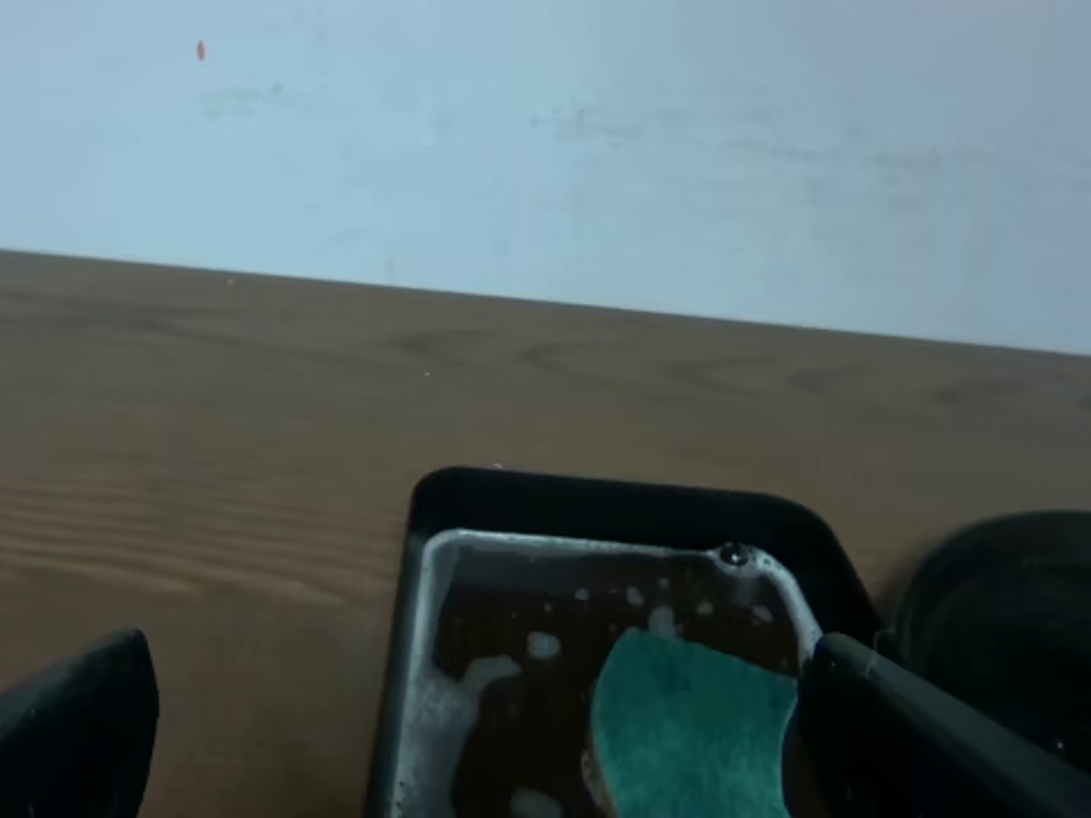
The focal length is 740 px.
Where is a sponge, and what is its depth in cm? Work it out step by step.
Position in the image: (689, 707)
Endpoints: (592, 720), (783, 738)
Size in the image = √((783 − 592)² + (738 − 720)²) = 192 px
Actual size ≈ 6.3 cm
Depth = focal length × actual size / size in the image = 740 × 6.3 / 192 = 24.3 cm
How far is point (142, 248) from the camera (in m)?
0.590
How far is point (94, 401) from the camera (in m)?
0.426
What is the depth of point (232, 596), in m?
0.312
